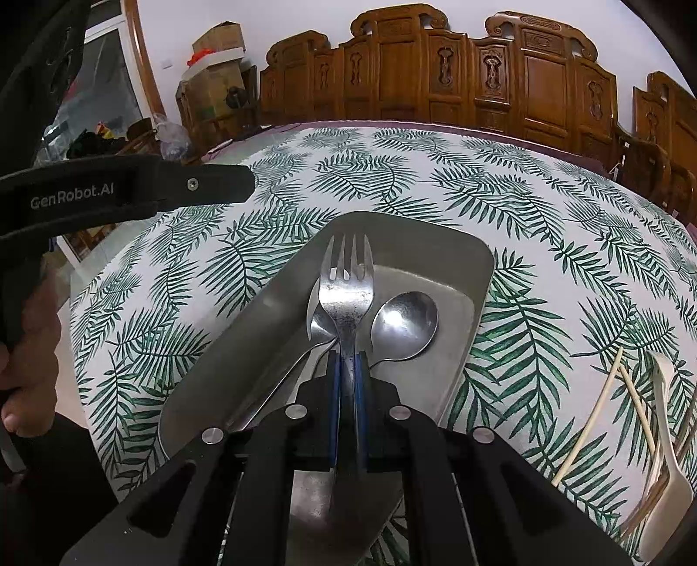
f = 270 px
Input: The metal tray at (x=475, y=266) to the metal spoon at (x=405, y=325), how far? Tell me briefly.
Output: It comes to 64 millimeters.
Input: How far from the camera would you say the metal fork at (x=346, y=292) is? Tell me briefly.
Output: Approximately 128 millimeters.
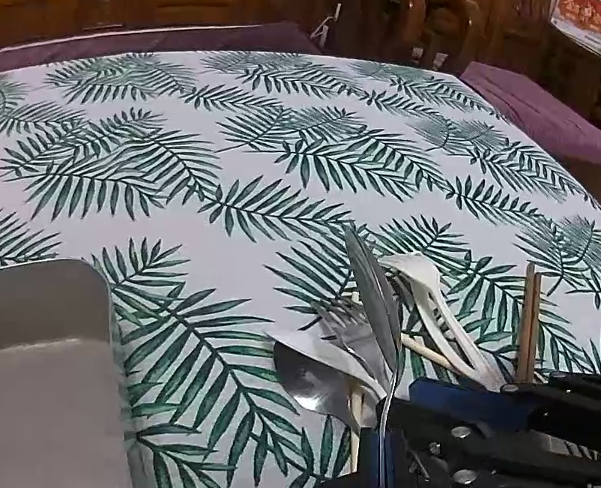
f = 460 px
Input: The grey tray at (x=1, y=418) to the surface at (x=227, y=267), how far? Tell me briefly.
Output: It comes to 161 millimeters.
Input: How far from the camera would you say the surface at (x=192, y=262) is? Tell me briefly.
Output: Approximately 283 millimeters.
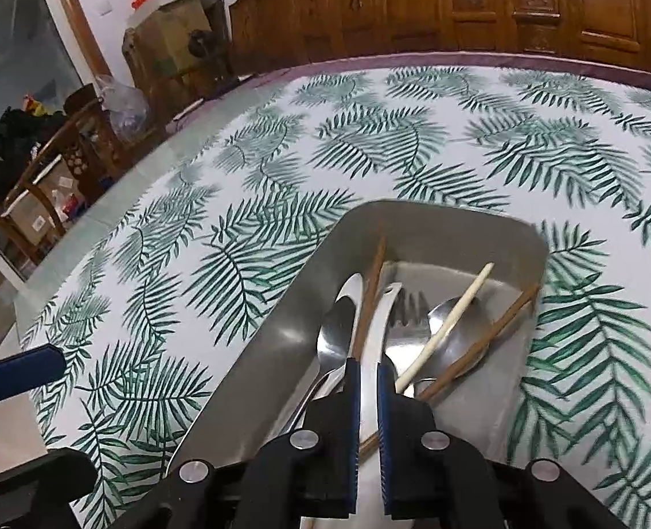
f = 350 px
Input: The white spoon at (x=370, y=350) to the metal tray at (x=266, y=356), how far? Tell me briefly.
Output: It comes to 54 millimeters.
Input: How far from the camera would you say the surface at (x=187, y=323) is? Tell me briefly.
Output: Approximately 282 millimeters.
